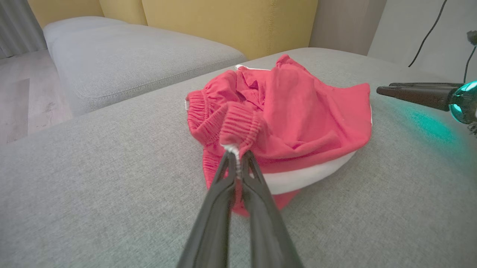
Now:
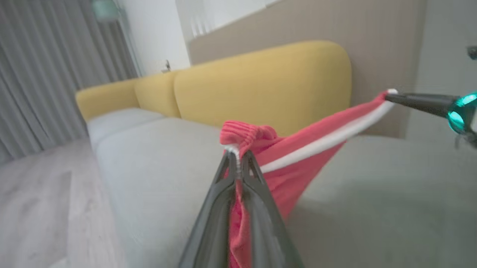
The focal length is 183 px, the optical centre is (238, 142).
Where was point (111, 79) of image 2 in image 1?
out of view
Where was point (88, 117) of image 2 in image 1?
[44, 23]
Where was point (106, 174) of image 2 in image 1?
[58, 60]
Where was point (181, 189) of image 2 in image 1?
[128, 64]
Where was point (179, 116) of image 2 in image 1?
[146, 23]
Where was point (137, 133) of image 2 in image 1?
[95, 31]
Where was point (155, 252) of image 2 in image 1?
[98, 104]
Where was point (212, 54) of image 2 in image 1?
out of view
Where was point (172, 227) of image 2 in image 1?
[114, 87]
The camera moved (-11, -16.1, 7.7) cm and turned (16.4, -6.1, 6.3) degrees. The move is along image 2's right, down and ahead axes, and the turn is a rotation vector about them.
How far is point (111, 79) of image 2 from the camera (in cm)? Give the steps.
Match in image 1: out of view, so can't triangulate
Estimated depth ≈ 278.9 cm
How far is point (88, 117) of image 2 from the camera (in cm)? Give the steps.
Match in image 1: (44, 23)
Lens distortion: too large to triangulate
Estimated depth ≈ 207.5 cm
